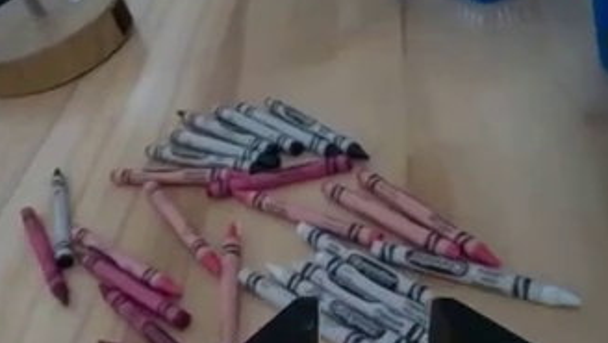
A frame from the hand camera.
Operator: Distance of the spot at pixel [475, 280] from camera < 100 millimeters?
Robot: no
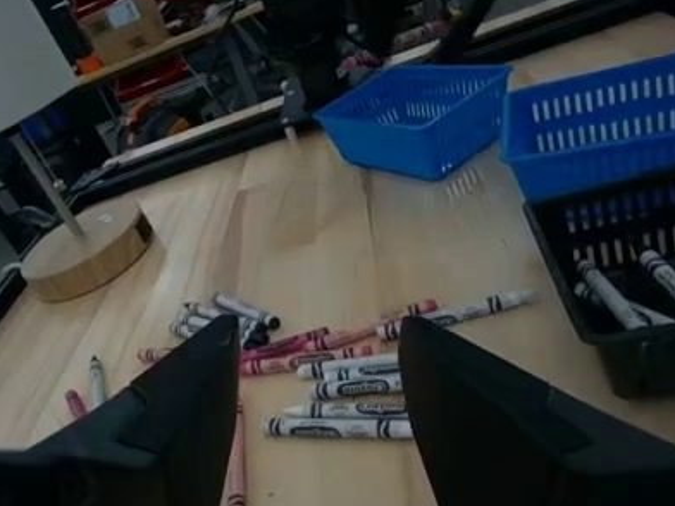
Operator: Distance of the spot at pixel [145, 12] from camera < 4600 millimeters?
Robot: yes
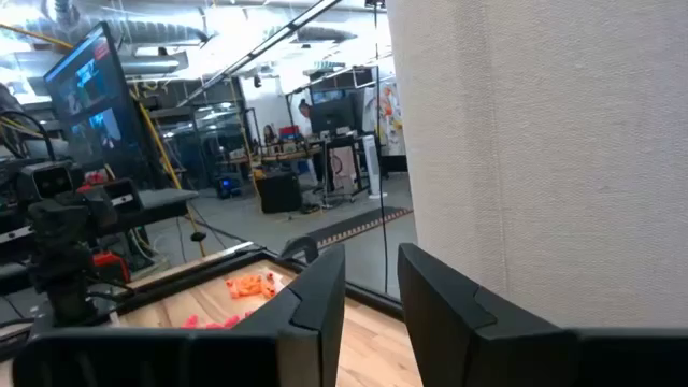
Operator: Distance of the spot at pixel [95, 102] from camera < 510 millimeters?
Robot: no
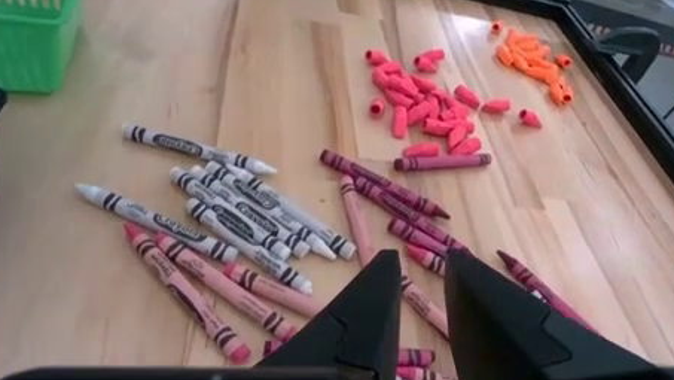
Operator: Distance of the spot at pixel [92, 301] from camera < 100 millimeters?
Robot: no
